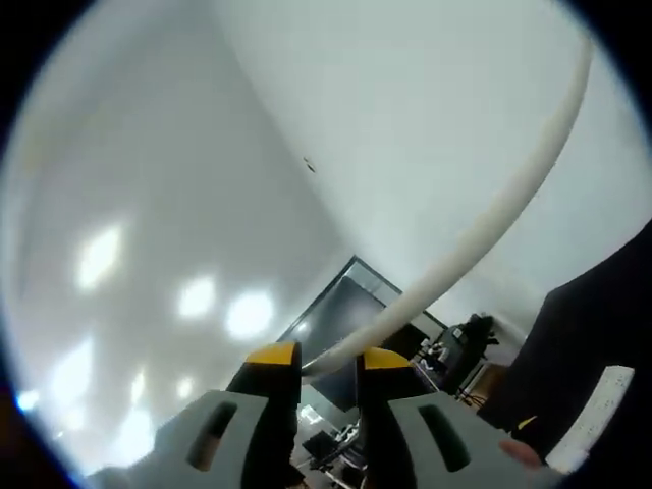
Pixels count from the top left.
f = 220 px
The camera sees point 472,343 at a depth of 106.5 cm.
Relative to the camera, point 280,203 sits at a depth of 183.1 cm.
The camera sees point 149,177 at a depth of 102.4 cm.
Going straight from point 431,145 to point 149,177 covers 160.4 cm.
